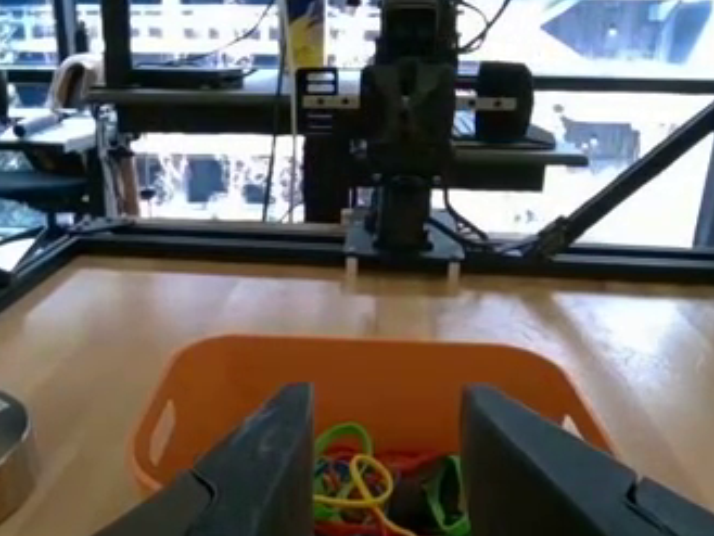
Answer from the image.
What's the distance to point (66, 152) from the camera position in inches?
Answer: 80.7 in
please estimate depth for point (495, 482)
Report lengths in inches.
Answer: 3.5 in
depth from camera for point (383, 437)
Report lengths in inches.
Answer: 15.8 in
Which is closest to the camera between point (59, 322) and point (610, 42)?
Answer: Point (59, 322)
